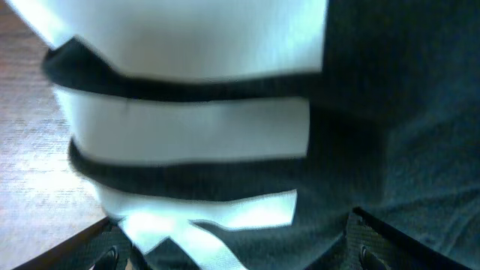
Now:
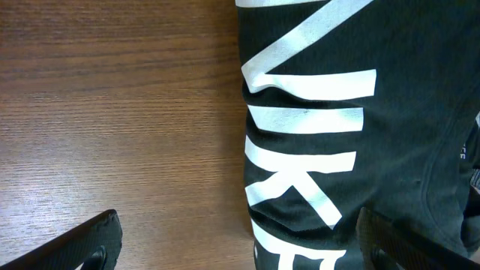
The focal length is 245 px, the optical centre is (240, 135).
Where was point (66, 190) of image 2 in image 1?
out of view
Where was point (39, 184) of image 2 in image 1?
out of view
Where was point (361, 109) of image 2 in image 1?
[296, 103]
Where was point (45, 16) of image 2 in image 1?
out of view
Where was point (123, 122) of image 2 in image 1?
out of view
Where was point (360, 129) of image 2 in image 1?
[299, 152]
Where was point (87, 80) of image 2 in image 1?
out of view
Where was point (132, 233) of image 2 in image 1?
out of view
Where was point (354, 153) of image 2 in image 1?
[289, 198]
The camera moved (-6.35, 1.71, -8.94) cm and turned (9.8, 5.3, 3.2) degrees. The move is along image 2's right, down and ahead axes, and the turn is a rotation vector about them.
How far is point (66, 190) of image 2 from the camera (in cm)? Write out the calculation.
Match in image 1: out of view, so can't triangulate
Depth: about 18.3 cm
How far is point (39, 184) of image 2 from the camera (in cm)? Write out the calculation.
Match in image 1: out of view, so can't triangulate
Depth: about 17.8 cm
